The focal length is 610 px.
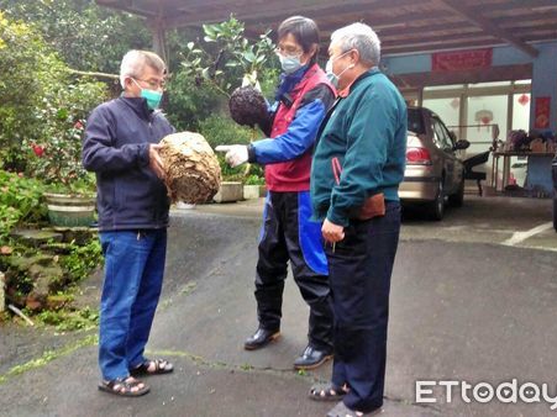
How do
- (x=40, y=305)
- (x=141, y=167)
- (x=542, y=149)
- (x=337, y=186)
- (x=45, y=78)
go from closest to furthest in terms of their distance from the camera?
(x=337, y=186), (x=141, y=167), (x=40, y=305), (x=45, y=78), (x=542, y=149)

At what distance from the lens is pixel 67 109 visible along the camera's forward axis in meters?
7.45

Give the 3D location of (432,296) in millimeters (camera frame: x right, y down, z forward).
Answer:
(1162, 665, 4602)

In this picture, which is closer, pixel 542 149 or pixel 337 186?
pixel 337 186

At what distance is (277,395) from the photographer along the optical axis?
10.8 ft

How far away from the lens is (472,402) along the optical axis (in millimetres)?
3189

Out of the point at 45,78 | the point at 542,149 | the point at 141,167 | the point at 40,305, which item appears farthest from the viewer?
the point at 542,149

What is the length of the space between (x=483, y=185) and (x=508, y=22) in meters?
4.11

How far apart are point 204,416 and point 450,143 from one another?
20.8ft

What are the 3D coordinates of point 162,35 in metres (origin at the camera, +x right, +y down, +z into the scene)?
(-1.87, -2.80, 9.81)

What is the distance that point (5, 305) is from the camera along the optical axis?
5223 millimetres

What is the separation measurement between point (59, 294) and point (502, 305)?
3738mm

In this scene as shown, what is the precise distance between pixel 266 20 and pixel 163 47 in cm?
195

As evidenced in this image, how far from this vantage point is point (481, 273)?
16.3ft

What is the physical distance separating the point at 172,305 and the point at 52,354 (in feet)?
3.63

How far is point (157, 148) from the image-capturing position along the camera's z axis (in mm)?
3195

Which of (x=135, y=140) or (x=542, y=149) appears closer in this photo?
(x=135, y=140)

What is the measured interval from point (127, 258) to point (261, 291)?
3.21 ft

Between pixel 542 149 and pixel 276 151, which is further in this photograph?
pixel 542 149

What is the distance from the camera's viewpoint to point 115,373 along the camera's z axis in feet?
10.9

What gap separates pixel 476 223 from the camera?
7.44 m

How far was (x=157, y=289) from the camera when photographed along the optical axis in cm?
357

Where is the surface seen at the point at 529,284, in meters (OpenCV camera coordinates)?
(1.91, 0.58, 4.68)
